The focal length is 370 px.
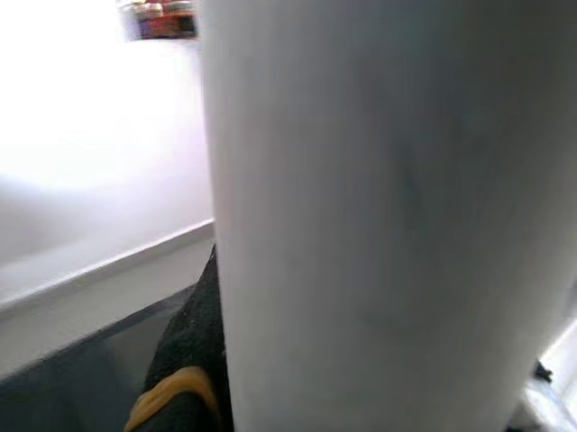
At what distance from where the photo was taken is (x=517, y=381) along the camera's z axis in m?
0.062

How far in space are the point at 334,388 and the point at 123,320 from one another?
0.247 meters

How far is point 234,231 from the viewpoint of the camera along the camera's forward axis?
6.0 centimetres

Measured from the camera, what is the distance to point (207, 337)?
0.070 metres

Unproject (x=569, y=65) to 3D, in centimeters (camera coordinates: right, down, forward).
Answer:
(3.4, -1.8, 4.3)

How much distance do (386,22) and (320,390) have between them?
0.055 meters

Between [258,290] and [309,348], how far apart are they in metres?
0.012

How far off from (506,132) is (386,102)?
16mm

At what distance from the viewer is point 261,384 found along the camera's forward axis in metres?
0.063

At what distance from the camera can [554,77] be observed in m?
0.044

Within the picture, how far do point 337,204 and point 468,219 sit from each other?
18 mm

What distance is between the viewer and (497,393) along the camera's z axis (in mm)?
61

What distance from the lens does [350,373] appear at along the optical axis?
5.7cm

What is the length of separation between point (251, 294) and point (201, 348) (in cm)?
1.8

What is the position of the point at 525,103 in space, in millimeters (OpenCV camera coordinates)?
(29, -13, 45)

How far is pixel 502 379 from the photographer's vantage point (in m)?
0.060

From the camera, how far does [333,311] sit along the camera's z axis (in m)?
0.055

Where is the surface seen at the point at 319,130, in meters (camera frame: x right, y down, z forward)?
(0.004, -0.011, 0.048)
